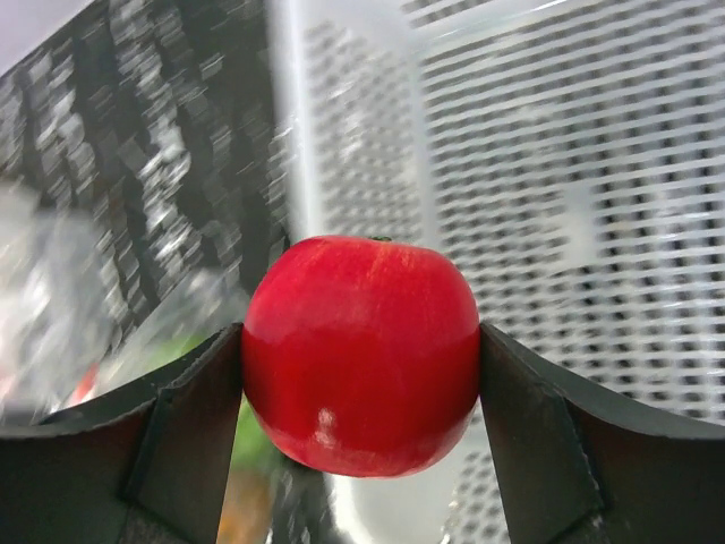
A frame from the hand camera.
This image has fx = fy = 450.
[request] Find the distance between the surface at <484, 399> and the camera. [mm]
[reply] 135 mm
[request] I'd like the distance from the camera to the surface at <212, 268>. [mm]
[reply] 408 mm
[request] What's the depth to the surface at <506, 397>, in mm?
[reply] 114 mm
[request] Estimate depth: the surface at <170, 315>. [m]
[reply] 0.437 m
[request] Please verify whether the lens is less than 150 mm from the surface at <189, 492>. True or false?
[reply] true
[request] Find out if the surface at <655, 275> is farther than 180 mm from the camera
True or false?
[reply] true
